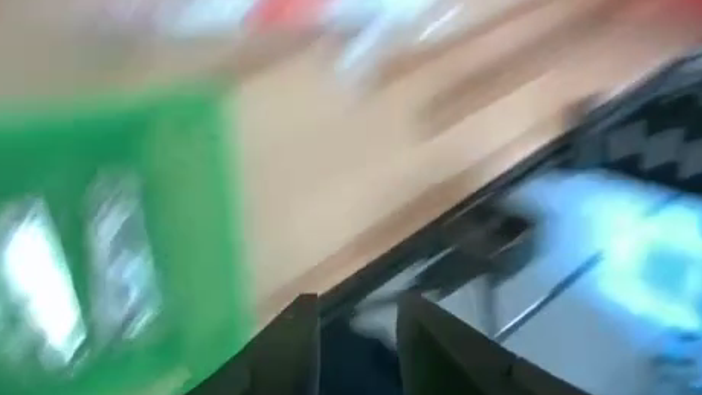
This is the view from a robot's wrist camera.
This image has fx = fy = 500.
> Between pixel (41, 209) and pixel (298, 102), which is at greater depth?
pixel (298, 102)
> Is pixel (157, 289) less than 17 centimeters away from where the picture was taken? (yes/no)
No.
> Out of pixel (121, 26) and pixel (324, 51), which one is the farther away?
pixel (324, 51)
> Camera distance of pixel (479, 285)? [cm] Just the number.
29.5
